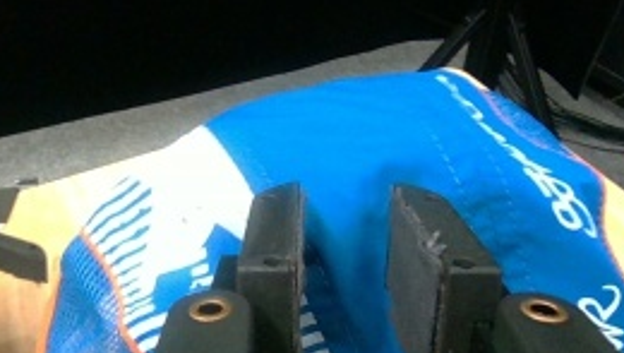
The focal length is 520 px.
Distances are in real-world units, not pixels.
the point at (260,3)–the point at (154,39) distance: 0.28 m
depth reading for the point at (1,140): 1.41 m
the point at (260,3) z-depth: 1.32 m
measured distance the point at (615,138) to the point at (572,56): 0.33 m
